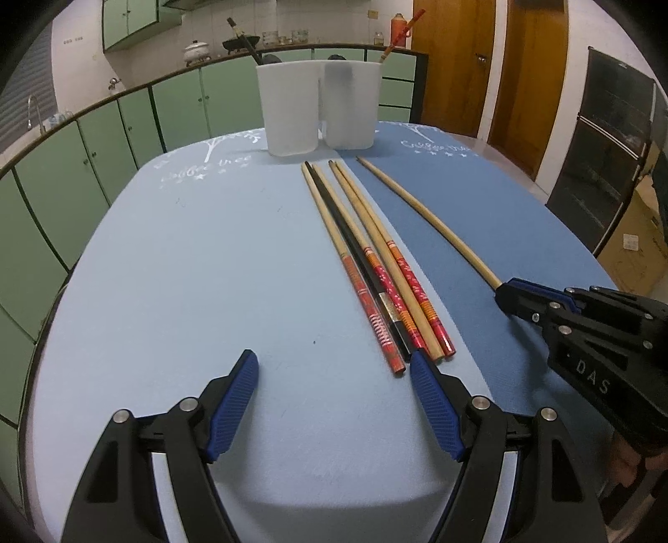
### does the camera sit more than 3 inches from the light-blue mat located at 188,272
Yes.

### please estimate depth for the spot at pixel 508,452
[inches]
3.3 inches.

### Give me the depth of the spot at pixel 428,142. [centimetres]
34.0 centimetres.

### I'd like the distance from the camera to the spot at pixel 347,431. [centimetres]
9.9 centimetres.

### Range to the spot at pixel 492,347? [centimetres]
12.4 centimetres.

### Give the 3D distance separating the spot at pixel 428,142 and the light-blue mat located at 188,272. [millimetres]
378 millimetres.

